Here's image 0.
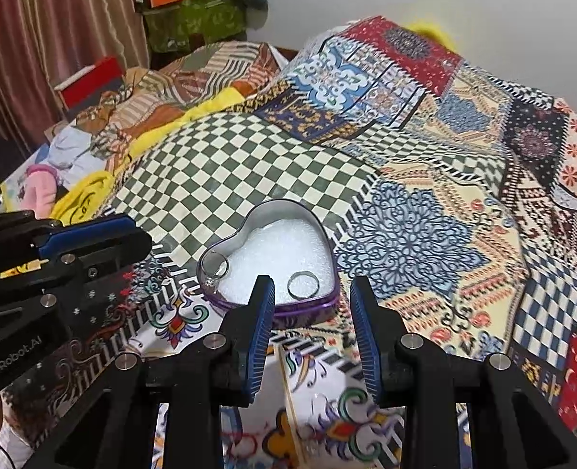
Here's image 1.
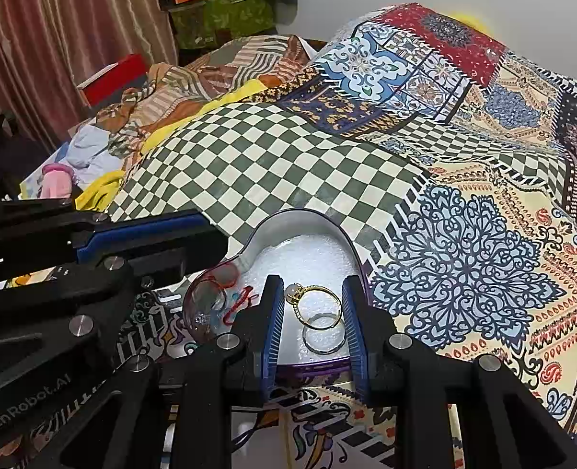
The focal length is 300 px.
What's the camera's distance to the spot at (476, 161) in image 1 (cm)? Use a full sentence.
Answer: Along the camera's viewing axis, the spot at (476, 161) in image 1 is 22.0 cm out.
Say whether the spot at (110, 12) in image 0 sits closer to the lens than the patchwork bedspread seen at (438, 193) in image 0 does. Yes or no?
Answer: No
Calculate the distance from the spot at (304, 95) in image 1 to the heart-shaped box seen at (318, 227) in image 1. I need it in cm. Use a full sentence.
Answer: The distance of the spot at (304, 95) in image 1 from the heart-shaped box seen at (318, 227) in image 1 is about 22.7 cm.
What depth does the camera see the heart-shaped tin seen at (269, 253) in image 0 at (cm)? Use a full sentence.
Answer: The scene depth at the heart-shaped tin seen at (269, 253) in image 0 is 22.3 cm.
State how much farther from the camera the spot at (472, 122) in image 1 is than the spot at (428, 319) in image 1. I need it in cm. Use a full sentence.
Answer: From the camera, the spot at (472, 122) in image 1 is more distant than the spot at (428, 319) in image 1 by 18.2 cm.
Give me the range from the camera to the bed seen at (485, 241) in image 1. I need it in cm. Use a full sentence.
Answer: The bed seen at (485, 241) in image 1 sits 17.4 cm from the camera.
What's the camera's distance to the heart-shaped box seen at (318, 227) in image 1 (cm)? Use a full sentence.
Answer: The heart-shaped box seen at (318, 227) in image 1 appears at a camera distance of 17.8 cm.
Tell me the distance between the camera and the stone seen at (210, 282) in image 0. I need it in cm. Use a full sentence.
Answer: From where the picture was taken, the stone seen at (210, 282) in image 0 is about 20.3 cm away.
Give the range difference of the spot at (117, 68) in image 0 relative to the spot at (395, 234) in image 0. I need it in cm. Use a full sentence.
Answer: The additional distance from the camera to the spot at (117, 68) in image 0, beyond the spot at (395, 234) in image 0, is 65.0 cm.
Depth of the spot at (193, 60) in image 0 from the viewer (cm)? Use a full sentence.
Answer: The camera is separated from the spot at (193, 60) in image 0 by 93.4 cm.
